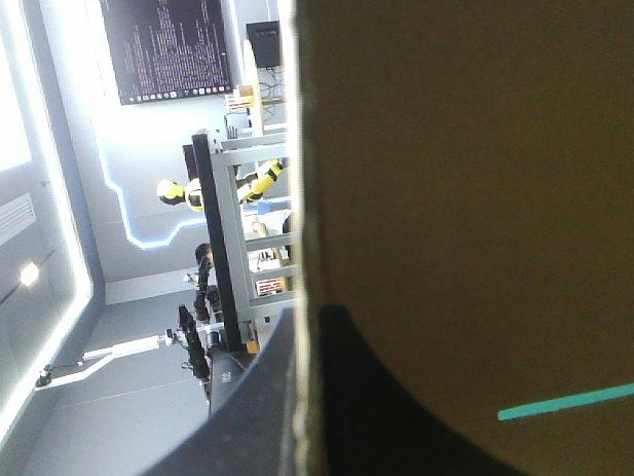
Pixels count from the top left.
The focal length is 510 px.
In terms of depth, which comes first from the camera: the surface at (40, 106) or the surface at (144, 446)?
Of the surface at (40, 106) and the surface at (144, 446), nearest the camera position is the surface at (144, 446).
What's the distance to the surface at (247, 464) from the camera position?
The surface at (247, 464) appears at a camera distance of 0.06 meters.
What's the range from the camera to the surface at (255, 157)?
From the lens, the surface at (255, 157) is about 1.67 meters away.
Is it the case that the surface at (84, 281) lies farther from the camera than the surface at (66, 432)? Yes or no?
Yes.
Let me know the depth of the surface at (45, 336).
From the lens, the surface at (45, 336) is about 3.77 meters away.
